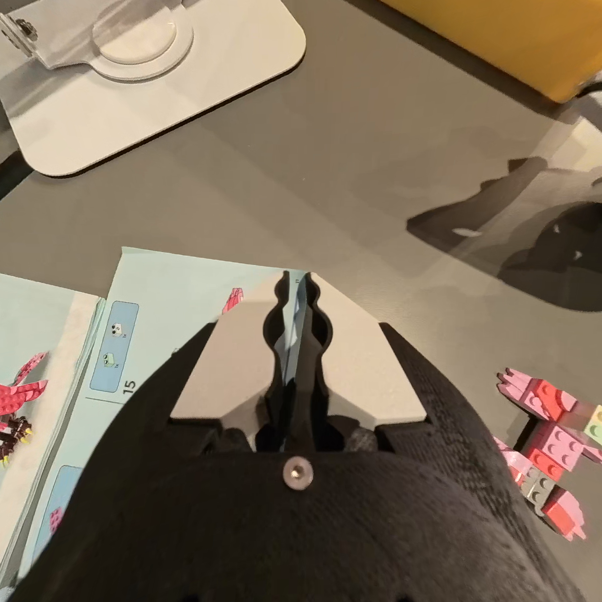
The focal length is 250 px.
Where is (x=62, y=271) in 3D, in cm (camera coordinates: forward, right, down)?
(16.6, -15.7, -2.0)

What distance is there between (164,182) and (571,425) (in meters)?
0.278

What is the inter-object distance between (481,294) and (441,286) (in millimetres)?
25

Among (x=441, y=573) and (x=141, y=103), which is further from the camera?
(x=141, y=103)

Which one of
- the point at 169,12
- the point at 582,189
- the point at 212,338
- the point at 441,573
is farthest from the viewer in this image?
the point at 169,12

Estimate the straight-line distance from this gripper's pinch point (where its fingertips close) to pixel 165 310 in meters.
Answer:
0.089

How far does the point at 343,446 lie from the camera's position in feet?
0.472

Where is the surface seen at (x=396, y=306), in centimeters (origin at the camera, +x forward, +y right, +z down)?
(15.9, 6.0, 0.4)

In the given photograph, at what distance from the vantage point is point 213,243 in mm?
169

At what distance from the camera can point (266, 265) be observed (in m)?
0.165

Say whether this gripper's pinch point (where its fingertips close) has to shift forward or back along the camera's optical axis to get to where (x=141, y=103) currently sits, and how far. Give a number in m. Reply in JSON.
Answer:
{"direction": "forward", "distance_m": 0.034}

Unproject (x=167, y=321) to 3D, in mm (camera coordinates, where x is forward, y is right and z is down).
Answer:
(159, -84, 13)

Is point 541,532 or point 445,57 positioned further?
point 445,57

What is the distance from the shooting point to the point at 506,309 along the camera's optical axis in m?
0.157

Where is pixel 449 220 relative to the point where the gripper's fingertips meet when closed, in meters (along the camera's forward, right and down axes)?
(0.017, 0.100, -0.039)

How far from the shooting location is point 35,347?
155mm

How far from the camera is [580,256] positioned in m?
0.163

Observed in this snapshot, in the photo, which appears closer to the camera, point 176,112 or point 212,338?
point 212,338

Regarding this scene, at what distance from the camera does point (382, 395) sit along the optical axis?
0.229 ft

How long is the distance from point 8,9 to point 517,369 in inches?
18.59

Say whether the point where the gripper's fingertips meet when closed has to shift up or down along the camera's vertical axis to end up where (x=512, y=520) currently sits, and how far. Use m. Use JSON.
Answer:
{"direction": "down", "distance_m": 0.056}

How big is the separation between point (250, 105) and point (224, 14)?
8.5 centimetres

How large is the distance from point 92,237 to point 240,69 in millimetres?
164

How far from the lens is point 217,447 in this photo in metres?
0.060

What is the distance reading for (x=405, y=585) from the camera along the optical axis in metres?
0.038

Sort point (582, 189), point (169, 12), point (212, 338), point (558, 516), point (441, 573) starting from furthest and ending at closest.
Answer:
1. point (169, 12)
2. point (582, 189)
3. point (558, 516)
4. point (212, 338)
5. point (441, 573)

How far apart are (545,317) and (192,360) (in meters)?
0.200
